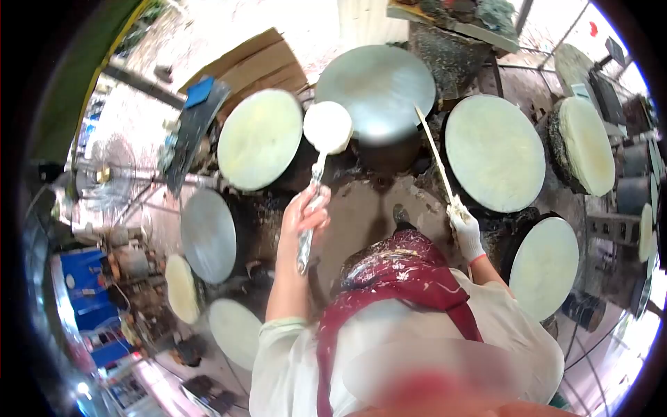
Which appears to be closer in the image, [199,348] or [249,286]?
[249,286]

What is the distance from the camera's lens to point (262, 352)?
281mm

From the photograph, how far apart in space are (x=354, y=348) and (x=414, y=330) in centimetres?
7.1

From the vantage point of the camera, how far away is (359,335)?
23.0 centimetres

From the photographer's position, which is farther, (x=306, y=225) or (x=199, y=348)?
(x=199, y=348)

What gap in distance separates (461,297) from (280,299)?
30.6cm

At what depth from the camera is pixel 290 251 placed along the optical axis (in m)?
0.346

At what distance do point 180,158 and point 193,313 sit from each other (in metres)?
0.763

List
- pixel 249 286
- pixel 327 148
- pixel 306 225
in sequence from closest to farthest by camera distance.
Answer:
pixel 306 225, pixel 327 148, pixel 249 286

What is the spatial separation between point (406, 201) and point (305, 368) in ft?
4.081

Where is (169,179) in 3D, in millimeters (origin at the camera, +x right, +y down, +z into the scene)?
(-903, -216, 782)

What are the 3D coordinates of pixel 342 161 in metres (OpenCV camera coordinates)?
(-0.035, -0.365, 1.255)

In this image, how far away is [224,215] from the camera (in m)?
0.683

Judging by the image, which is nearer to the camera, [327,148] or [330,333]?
[330,333]

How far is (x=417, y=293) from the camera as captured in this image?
28.4cm

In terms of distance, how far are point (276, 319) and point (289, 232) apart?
17.8 cm

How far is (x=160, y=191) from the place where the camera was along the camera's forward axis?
5.865 ft

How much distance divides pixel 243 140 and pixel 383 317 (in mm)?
737

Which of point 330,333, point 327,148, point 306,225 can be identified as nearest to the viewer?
point 330,333

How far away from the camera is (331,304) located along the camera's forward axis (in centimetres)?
32.6

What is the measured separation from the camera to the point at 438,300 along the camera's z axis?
0.253m

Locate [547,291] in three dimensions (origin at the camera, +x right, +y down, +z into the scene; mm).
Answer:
(764, 266, 515)

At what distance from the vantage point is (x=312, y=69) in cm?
148.8
